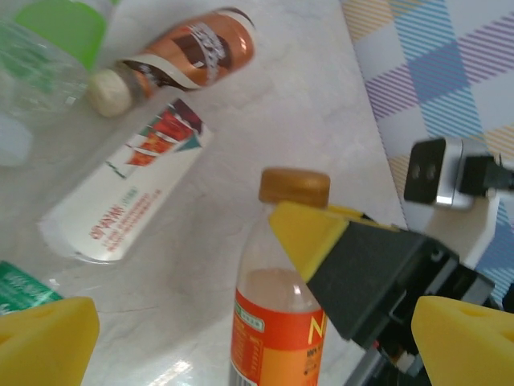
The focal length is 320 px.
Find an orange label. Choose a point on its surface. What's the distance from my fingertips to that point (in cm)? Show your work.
Where the fingertips would meet: pixel (255, 313), depth ≈ 9.3 cm
Orange label: pixel (277, 346), depth ≈ 17.0 cm
Ahead = object depth − fingertip depth = 17.0 − 9.3 = 7.7 cm
Right of the fingertips ≈ 1.3 cm
Down from the fingertips ≈ 4.7 cm
Straight-line distance = √(ahead² + right² + down²) = √(7.7² + 1.3² + 4.7²) = 9.1 cm
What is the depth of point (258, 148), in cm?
37.0
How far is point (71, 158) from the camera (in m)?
0.225
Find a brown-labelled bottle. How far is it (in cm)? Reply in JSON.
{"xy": [210, 46], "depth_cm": 26.5}
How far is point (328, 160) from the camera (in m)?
0.477
